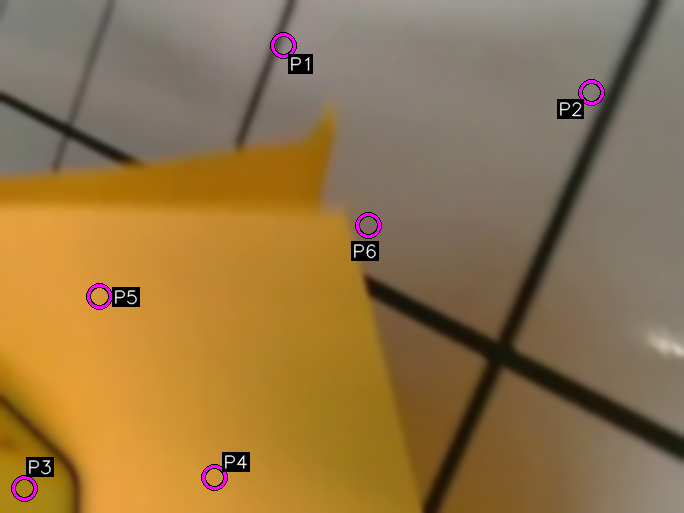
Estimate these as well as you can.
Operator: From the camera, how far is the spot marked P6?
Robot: About 19.5 centimetres.
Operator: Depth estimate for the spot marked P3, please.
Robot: About 14.2 centimetres.
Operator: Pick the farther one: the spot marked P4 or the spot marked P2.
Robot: The spot marked P2.
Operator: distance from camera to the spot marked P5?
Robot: About 12.3 centimetres.
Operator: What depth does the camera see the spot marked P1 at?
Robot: About 22.9 centimetres.
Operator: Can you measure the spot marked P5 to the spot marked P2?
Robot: About 9.9 centimetres.
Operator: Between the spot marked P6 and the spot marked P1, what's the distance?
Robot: About 6.3 centimetres.
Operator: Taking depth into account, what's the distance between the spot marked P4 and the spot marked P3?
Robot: About 4.1 centimetres.
